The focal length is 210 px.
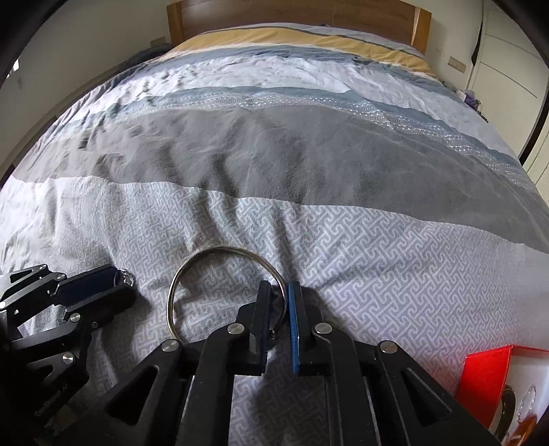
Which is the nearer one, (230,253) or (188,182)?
(230,253)

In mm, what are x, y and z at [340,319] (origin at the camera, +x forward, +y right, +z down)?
(92, 29, 41)

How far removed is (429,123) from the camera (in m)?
0.230

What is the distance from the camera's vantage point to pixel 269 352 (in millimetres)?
87

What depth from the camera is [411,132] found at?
19.7 centimetres

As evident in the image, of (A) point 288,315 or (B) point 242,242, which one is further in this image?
(B) point 242,242

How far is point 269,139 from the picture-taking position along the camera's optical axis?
0.174m

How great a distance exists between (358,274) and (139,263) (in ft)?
0.428

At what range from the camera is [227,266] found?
0.112 meters

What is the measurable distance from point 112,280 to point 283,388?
122 mm

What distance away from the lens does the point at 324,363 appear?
0.203ft

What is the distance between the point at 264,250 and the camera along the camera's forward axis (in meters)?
0.115

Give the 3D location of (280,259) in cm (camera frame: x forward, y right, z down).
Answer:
(11.2, 0.1, 1.3)

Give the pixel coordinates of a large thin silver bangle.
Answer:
(190, 262)

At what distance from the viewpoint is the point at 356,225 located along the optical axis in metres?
0.120

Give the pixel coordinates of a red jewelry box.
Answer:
(484, 381)

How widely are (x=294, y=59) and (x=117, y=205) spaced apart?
1.918 ft

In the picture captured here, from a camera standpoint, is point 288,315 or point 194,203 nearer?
point 288,315

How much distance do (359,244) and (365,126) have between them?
153mm
